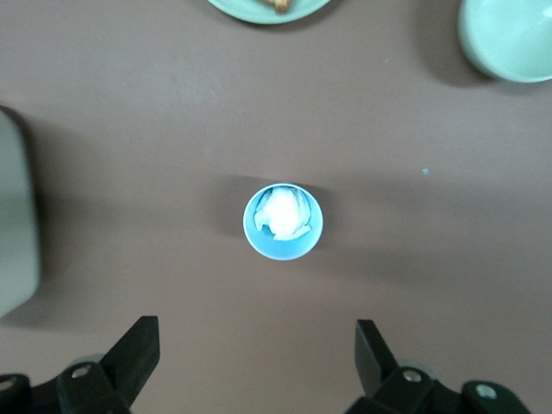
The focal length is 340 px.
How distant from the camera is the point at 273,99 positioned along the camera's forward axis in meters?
0.378

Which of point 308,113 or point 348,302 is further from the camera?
point 348,302

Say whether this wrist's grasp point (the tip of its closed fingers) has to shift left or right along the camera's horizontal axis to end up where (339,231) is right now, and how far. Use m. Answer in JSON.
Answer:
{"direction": "right", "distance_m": 0.085}

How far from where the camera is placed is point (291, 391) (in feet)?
1.523

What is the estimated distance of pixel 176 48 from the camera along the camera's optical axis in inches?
14.47

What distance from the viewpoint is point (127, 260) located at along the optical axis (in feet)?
1.399

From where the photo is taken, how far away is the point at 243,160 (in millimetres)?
394

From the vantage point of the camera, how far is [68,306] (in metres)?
0.443

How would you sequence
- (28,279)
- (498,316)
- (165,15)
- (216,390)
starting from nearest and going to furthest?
(165,15) → (28,279) → (498,316) → (216,390)

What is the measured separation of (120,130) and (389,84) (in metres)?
0.313

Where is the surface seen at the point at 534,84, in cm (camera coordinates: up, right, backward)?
(14.0, 28.2, -36.6)

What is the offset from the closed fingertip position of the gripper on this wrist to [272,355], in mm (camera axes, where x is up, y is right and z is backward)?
(-135, 1, -288)

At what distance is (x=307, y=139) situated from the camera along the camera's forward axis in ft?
1.268

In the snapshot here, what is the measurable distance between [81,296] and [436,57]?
52.3cm

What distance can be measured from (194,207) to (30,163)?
0.670ft

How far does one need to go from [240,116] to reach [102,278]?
0.900 feet

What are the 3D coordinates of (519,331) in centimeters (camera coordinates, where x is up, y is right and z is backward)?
(-15.8, 31.6, -43.4)

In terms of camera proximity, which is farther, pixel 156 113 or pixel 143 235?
pixel 143 235

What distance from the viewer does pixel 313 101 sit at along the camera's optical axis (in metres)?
0.377

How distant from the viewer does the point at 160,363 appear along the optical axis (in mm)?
460

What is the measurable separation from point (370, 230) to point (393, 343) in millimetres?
162

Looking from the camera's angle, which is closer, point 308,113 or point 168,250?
point 308,113

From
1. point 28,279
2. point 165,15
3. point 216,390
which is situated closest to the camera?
point 165,15

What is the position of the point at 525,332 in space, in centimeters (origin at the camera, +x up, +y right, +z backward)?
(-16.0, 32.4, -43.4)

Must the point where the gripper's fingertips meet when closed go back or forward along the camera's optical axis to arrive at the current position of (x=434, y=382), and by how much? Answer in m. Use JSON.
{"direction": "back", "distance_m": 0.059}

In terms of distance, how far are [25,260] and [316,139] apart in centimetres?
37.0

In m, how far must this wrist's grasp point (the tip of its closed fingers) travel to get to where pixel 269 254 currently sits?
0.173
